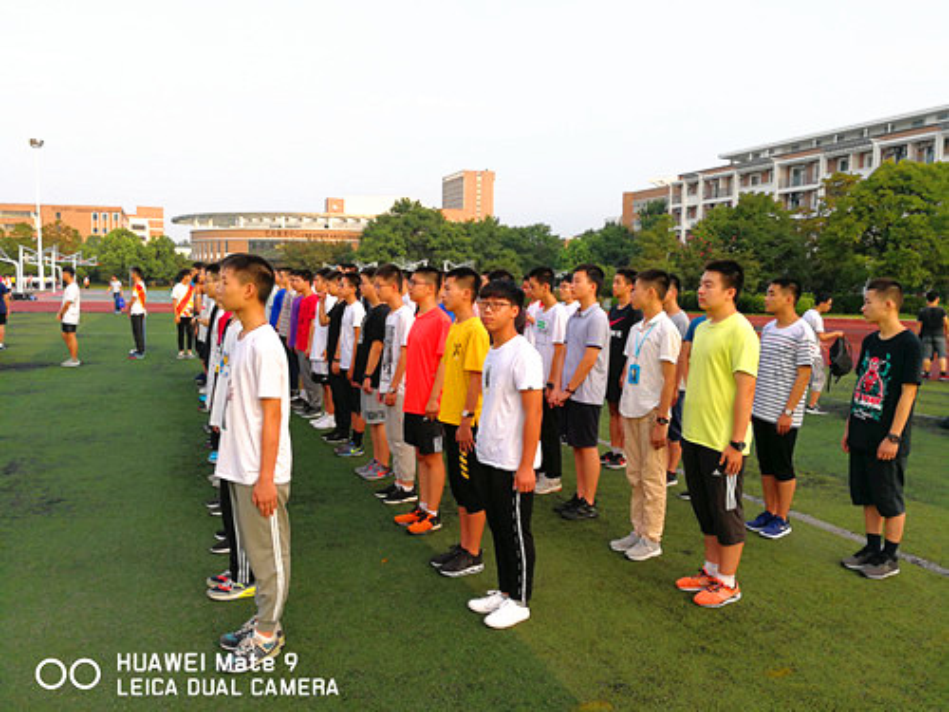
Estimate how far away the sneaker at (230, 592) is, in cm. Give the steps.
Edges: (206, 593), (255, 586)
True size parallel to the image plane ≈ 25.5 cm
Size in the image = √((255 − 206)² + (593 − 586)²) = 49 px
Focal length ≈ 740 px
Depth = focal length × true size ÷ size in the image = 740 × 25.5 ÷ 49 = 385.1 cm
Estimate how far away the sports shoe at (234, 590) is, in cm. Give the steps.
Edges: (206, 593), (255, 586)
True size parallel to the image plane ≈ 25.5 cm
Size in the image = √((255 − 206)² + (593 − 586)²) = 49 px
Depth = focal length × true size ÷ size in the image = 740 × 25.5 ÷ 49 = 385.1 cm
